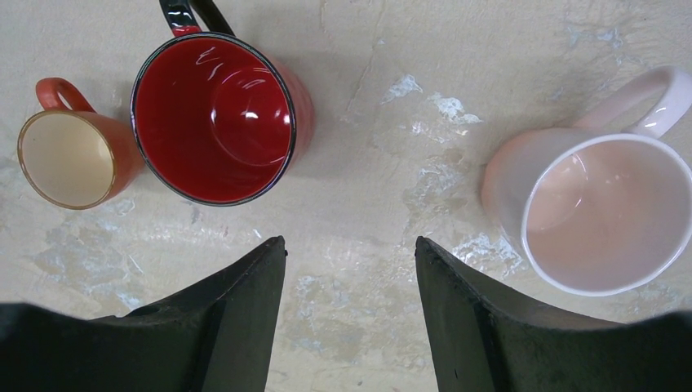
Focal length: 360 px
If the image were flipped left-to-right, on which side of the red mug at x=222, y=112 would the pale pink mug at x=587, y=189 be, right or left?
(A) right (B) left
(B)
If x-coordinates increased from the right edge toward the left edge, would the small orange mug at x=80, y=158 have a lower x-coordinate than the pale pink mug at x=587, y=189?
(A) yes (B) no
(B)
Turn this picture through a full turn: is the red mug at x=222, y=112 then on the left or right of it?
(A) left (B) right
(A)
